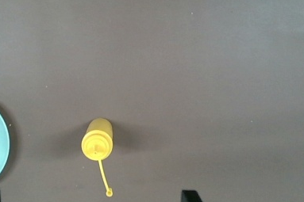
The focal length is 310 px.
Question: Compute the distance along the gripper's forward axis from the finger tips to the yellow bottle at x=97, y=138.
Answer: Roughly 11.5 inches

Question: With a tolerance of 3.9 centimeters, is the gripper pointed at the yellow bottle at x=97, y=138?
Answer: No

